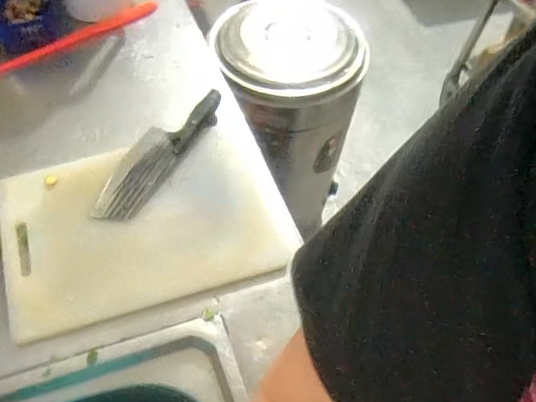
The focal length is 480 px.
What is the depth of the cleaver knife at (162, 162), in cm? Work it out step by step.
Edge pixels: (212, 89), (101, 221)
Physical span across the view ≈ 27.2 cm
Span in pixels = √((212 - 101)² + (221 - 89)²) = 172 px
Depth = focal length × physical span / span in pixels = 480 × 27.2 / 172 = 75.9 cm
